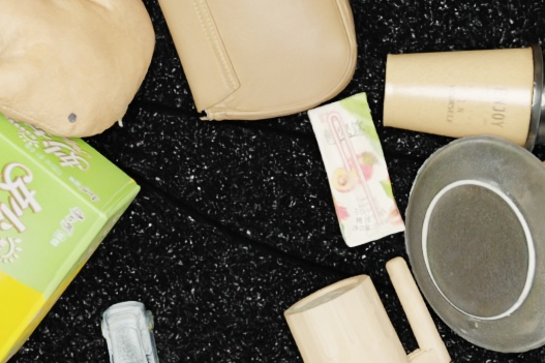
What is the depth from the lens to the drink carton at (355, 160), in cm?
80.5
